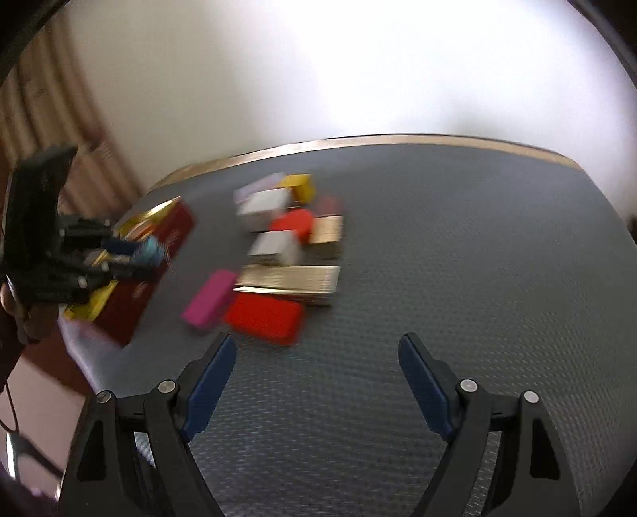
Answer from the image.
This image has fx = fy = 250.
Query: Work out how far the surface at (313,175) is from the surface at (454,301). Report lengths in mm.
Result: 268 mm
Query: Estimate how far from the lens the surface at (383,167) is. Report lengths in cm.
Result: 31.3 cm
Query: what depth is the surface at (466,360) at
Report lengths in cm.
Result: 12.9 cm
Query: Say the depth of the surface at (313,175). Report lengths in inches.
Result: 13.5 in
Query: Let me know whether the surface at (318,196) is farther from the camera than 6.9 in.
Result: yep
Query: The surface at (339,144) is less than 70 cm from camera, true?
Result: yep
